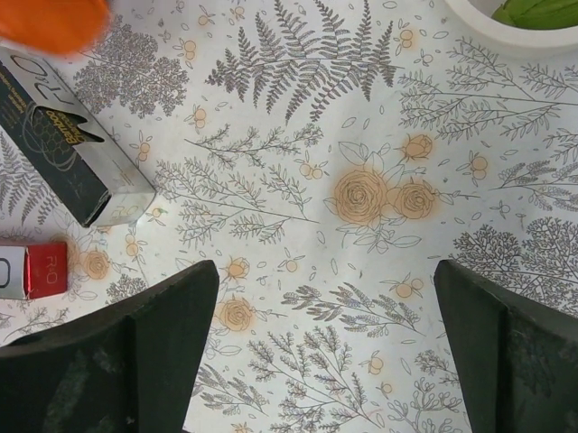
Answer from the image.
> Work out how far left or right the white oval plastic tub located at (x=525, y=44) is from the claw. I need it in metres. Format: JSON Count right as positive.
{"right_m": 0.101}
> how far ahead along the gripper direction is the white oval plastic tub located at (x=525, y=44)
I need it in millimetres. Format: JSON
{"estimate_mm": 113}
